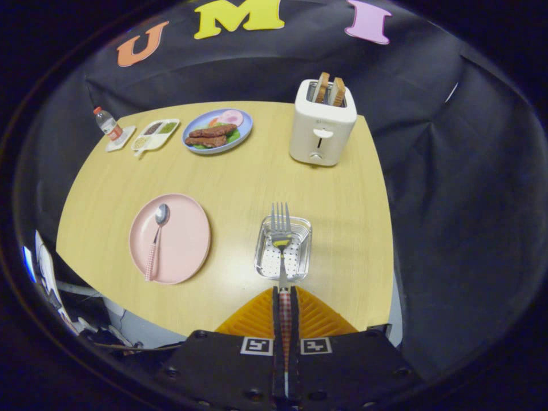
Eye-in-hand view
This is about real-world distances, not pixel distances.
Based on this photo, what's the distance between point (184,165) and point (298,210)?
=> 0.321 meters.
What is the distance between the camera and the pink plate at pixel (170,238)?
=> 0.335 meters.
What distance is the table at pixel (263,171) from the camera at?
=> 0.421 meters.
How much distance separates the camera from the toaster at pixel (322,123)?
=> 0.294 meters.
Estimate how far from the lens point (298,210) is.
=> 0.372 meters.
What's the camera's distance to point (419,157)?
=> 0.633 meters.
